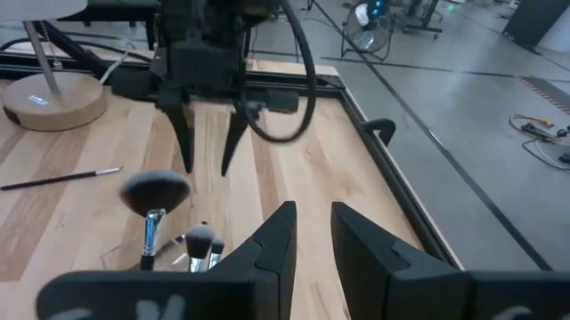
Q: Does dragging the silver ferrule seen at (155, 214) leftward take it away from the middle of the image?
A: Yes.
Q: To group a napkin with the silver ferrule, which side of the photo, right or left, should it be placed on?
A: Left.
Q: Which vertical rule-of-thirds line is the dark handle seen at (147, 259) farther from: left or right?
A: Right.
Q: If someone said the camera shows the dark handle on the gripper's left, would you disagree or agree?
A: Agree.
